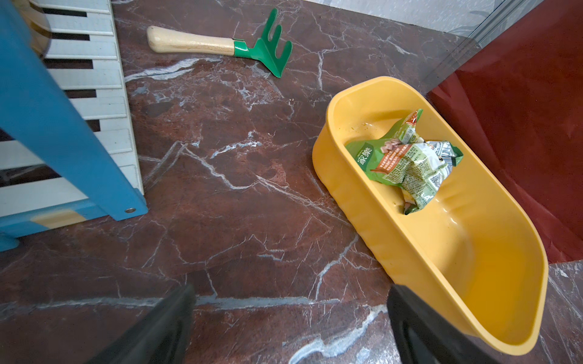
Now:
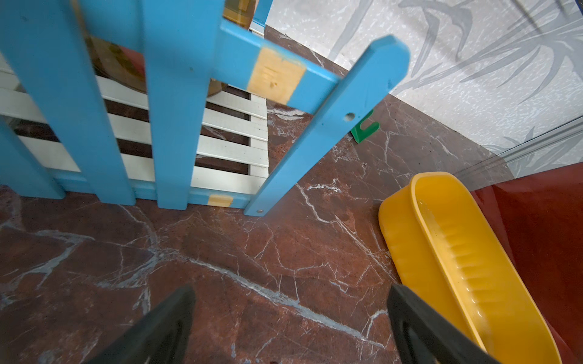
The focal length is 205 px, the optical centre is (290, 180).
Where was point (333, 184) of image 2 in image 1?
[249, 138]
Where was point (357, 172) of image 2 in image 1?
[283, 113]
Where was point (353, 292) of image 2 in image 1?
[292, 256]
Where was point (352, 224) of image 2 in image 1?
[281, 178]
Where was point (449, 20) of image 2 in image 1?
out of view
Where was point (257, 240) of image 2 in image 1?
[143, 245]
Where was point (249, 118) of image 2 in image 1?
[94, 94]
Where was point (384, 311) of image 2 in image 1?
[337, 261]
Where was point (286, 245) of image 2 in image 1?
[189, 235]
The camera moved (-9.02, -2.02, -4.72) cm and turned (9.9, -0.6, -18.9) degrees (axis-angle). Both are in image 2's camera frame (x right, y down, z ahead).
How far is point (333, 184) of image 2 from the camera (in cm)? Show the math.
In image 1: (249, 138)
Lens distortion: small
With the camera's turn undone = (249, 138) rotated by (-9.9, 0.6, 18.9) degrees = (262, 163)
Parallax in x = 262 - 333 = -71 px
Pixels from centre = 262 - 290 = -28 px
Depth = (focal length · move right - pixels from centre · move ahead) / parallax = (205 · (-9.02) - (-28) · (-4.72)) / (-71) = (-1849.1 - 132.16) / (-71) = -1981.26 / (-71) = 27.9 cm
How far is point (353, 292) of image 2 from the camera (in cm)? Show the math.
In image 1: (292, 256)
Lens distortion: small, but non-square pixels can throw off triangulation
Estimated depth ≈ 21.9 cm
